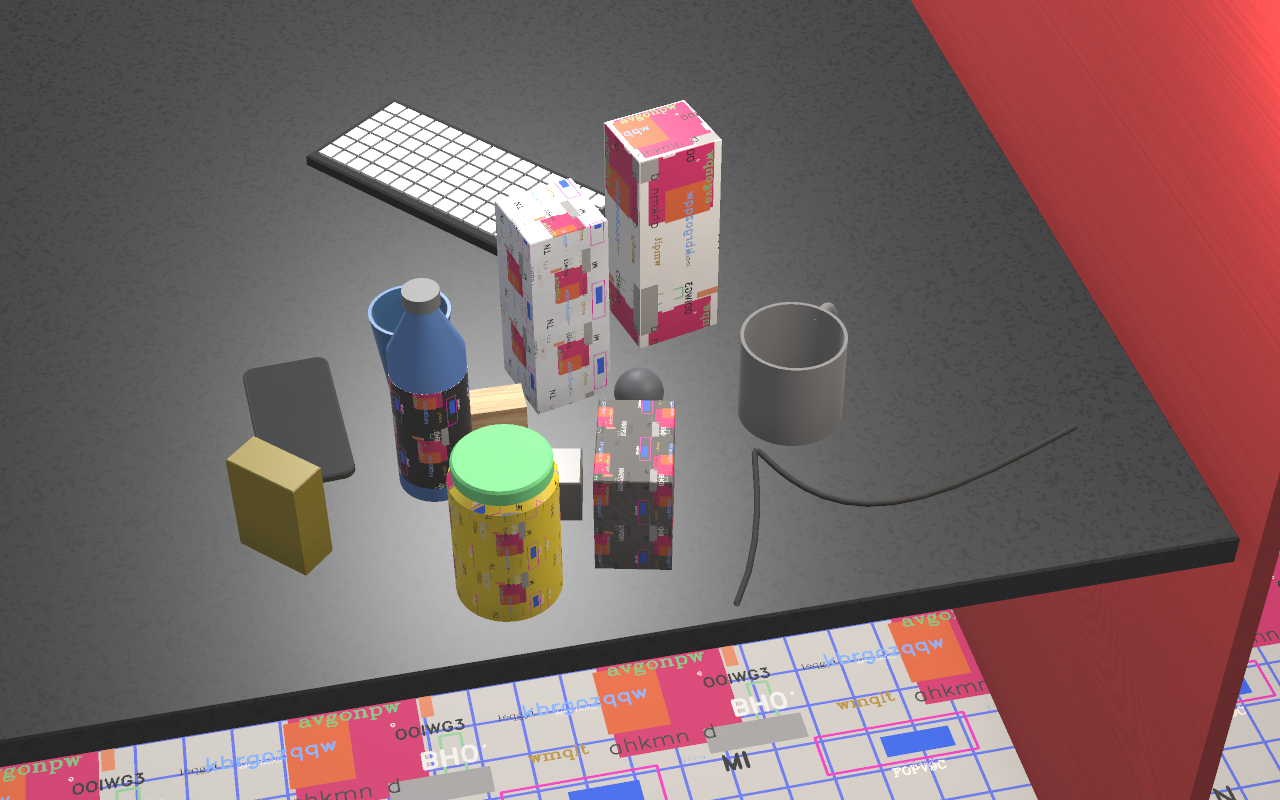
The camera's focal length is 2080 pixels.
- the phone seen at (300, 414) camera depth: 1.8 metres
- the spot at (1009, 227) observed depth: 2.0 metres
- distance to the spot at (852, 695) minus distance to the spot at (219, 296): 0.5 metres
- the phone seen at (300, 414) to the box seen at (662, 221) straight line: 0.4 metres
- 3D distance between the mug seen at (792, 392) and the spot at (852, 695): 0.8 metres
- the mug seen at (792, 392) depth estimate: 1.7 metres
- closest to lens, the spot at (294, 144) or the spot at (766, 389): The spot at (766, 389)
- the box seen at (662, 221) distance from lens: 1.8 metres
